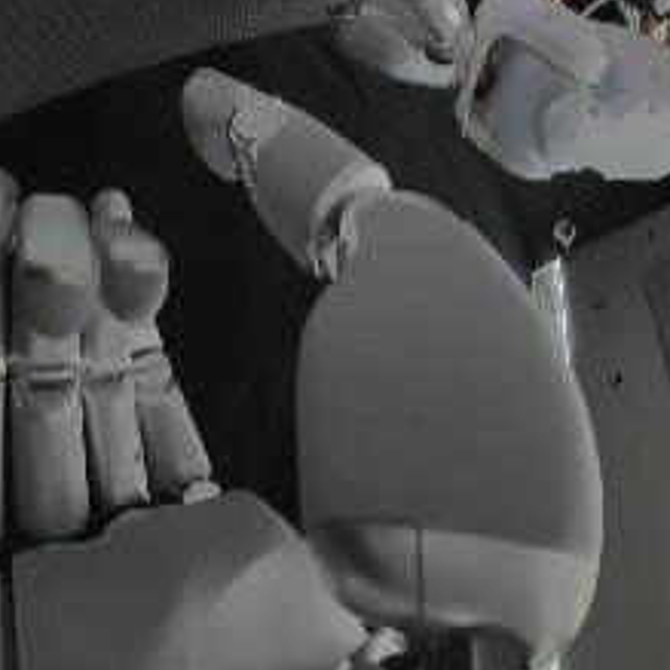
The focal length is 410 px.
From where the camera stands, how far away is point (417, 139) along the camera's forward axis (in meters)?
1.878

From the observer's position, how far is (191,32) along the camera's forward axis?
1.044 ft

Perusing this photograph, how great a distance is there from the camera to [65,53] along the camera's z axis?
19.8 centimetres

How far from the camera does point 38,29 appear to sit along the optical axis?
0.515 ft

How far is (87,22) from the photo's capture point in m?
0.190

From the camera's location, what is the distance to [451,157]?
2.143 metres

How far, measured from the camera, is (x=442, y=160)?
2.043m

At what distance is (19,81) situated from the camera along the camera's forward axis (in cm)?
18.0

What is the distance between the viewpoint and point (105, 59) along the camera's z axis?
24.3cm
